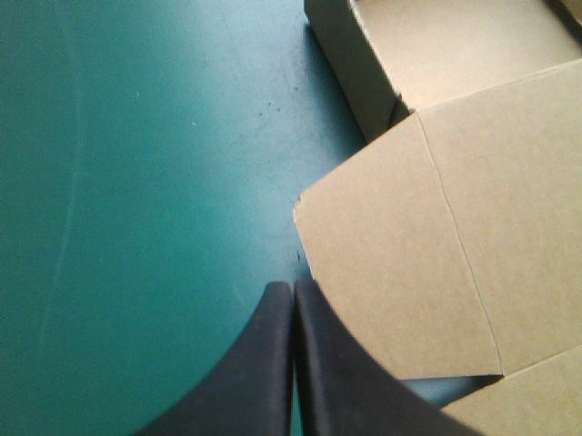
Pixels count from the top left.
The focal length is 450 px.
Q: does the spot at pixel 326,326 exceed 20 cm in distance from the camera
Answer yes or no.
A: No
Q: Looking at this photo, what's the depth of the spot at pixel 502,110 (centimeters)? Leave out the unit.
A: 26.1
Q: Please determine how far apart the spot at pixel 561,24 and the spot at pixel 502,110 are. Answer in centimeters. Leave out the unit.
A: 21.4
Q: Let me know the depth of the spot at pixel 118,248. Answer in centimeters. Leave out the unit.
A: 34.5
